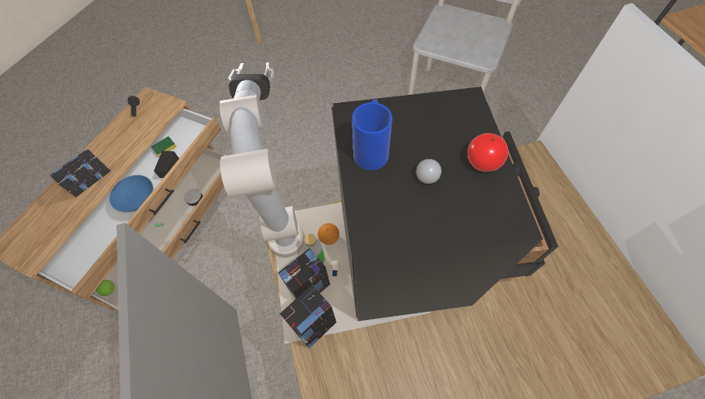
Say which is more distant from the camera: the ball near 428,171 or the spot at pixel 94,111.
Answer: The spot at pixel 94,111
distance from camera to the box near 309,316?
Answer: 82 cm
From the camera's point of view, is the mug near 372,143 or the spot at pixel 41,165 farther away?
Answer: The spot at pixel 41,165
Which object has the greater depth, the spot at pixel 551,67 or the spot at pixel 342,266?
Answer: The spot at pixel 551,67
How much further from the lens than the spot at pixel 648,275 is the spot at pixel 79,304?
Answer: 80 cm
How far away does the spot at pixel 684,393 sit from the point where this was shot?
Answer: 156 cm
